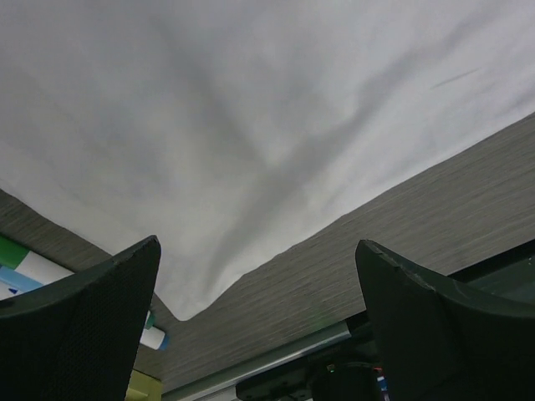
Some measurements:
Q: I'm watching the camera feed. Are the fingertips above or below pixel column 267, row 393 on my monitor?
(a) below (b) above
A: (b)
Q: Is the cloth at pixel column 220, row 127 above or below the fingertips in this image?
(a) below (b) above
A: (b)
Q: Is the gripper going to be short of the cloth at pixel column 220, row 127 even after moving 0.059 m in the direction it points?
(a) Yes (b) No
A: (b)
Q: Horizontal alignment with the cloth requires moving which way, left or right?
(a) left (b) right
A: (a)
